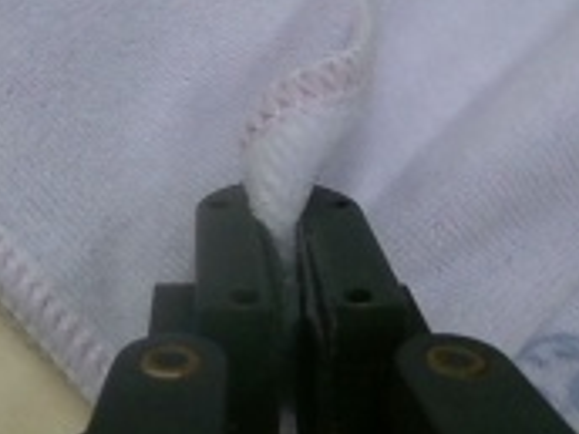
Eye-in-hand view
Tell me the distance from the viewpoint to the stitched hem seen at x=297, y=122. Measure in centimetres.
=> 12.0 centimeters.
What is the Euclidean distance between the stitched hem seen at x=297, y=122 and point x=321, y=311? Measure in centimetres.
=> 4.6 centimeters.
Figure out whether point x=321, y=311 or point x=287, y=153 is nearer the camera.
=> Point x=321, y=311.
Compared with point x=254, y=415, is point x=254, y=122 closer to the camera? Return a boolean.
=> False
